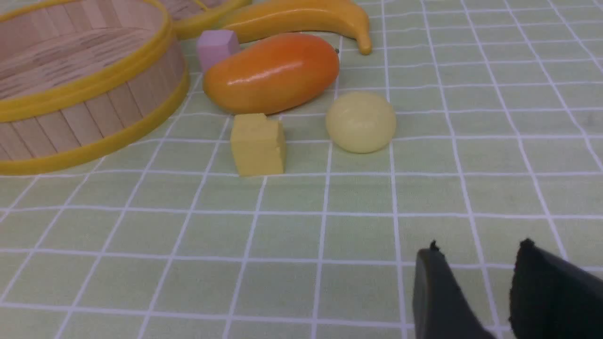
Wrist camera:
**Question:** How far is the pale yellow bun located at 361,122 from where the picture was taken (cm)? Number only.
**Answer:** 32.1

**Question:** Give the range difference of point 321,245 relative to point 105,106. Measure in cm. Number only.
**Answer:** -7.3

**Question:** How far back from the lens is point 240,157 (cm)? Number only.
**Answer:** 31.9

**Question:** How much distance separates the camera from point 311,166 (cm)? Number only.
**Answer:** 33.3

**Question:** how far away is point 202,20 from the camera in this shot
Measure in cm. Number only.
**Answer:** 51.5

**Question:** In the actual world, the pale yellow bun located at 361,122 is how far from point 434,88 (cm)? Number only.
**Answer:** 11.4

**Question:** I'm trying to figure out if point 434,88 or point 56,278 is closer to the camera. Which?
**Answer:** point 56,278

